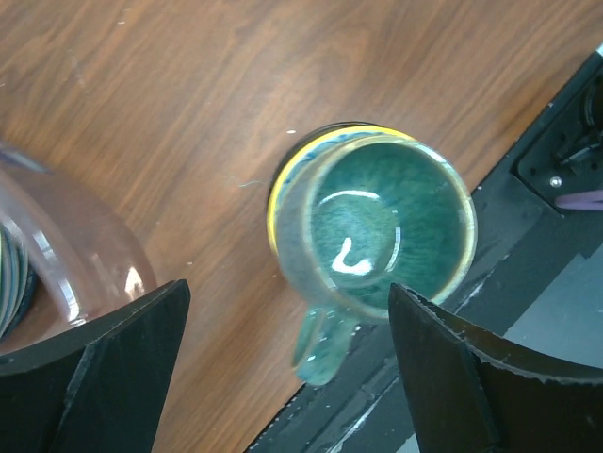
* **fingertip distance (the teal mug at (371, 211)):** 0.13 m
